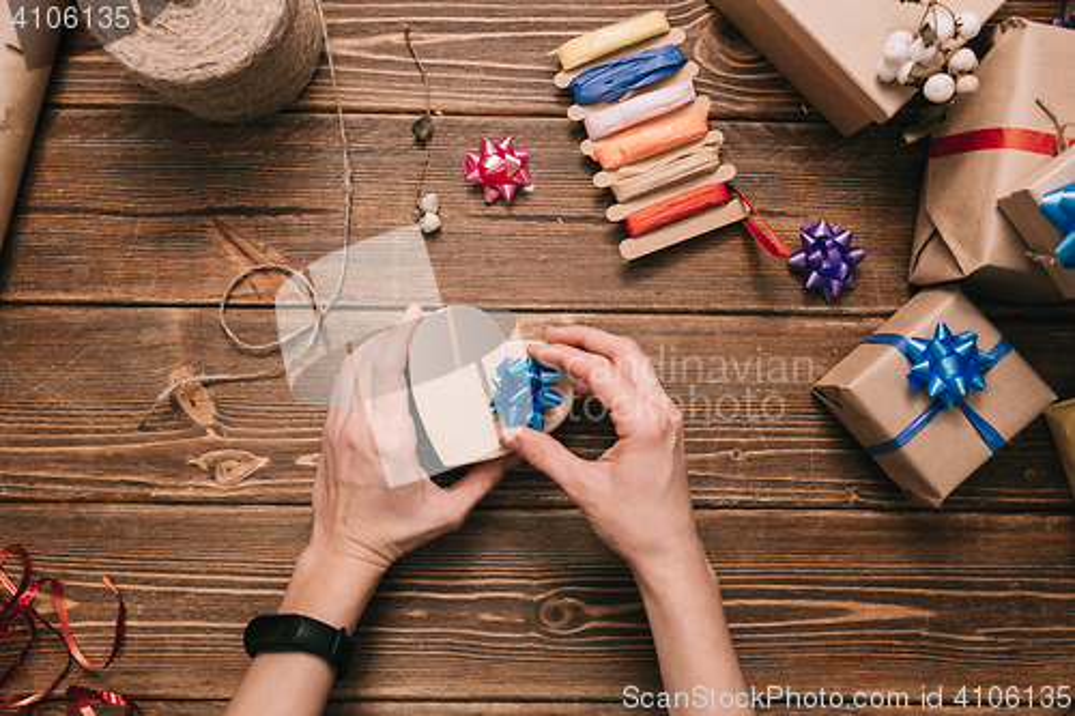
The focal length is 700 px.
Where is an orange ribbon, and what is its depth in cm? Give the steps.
Location: (652, 138)
Opposite edges: (594, 158), (708, 119)
Apparent size = √((708 - 594)² + (158 - 119)²) = 120 px
Physical size ≈ 7.9 cm
Distance from the camera = focal length × physical size / apparent size = 700 × 7.9 / 120 = 46.1 cm
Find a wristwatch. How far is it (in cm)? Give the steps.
Location: (299, 639)
Opposite edges: (248, 628), (353, 650)
Apparent size = √((353 - 248)² + (650 - 628)²) = 107 px
Physical size ≈ 6.2 cm
Distance from the camera = focal length × physical size / apparent size = 700 × 6.2 / 107 = 40.6 cm
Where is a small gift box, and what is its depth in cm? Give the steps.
Location: (934, 394)
Opposite edges: (837, 416), (1030, 368)
Apparent size = √((1030 - 837)² + (416 - 368)²) = 199 px
Physical size ≈ 12.3 cm
Distance from the camera = focal length × physical size / apparent size = 700 × 12.3 / 199 = 43.3 cm
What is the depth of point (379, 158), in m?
0.48
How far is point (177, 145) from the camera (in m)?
0.48
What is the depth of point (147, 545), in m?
0.46
